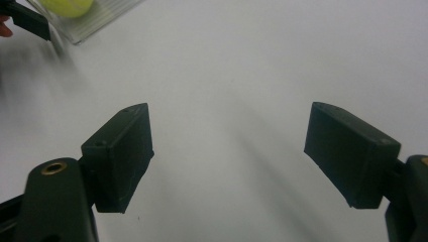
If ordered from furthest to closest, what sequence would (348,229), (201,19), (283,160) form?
(201,19), (283,160), (348,229)

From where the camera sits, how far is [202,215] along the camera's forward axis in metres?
0.155

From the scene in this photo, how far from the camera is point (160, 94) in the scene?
0.699 ft

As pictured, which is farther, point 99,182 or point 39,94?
point 39,94

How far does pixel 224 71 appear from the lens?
0.209 metres

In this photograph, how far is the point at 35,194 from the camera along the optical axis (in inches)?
2.23

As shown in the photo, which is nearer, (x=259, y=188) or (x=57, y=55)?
(x=259, y=188)

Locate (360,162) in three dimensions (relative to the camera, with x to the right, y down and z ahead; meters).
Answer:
(0.048, 0.014, 0.072)

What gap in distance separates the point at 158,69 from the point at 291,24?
0.467 feet

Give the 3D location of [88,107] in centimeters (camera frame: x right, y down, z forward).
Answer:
(-13.0, -1.4, 22.7)

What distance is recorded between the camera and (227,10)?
0.248 meters

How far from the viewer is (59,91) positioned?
250 millimetres

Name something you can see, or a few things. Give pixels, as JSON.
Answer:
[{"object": "ball", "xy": [67, 5]}]

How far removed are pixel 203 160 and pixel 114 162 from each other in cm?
10.8

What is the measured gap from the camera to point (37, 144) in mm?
220

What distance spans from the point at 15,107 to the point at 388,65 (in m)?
0.383

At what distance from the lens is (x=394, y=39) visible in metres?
0.186

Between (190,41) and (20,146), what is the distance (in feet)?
0.682
